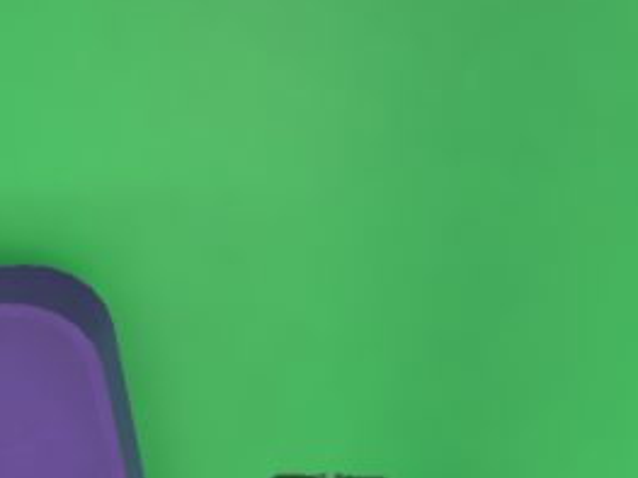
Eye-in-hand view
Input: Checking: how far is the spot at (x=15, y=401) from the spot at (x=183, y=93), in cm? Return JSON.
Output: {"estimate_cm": 18.1}
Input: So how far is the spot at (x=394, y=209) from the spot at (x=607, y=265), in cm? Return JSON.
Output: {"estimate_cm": 9.9}
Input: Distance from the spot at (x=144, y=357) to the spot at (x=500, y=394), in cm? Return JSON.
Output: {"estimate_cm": 16.9}
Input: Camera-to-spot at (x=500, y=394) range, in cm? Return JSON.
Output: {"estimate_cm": 50.5}
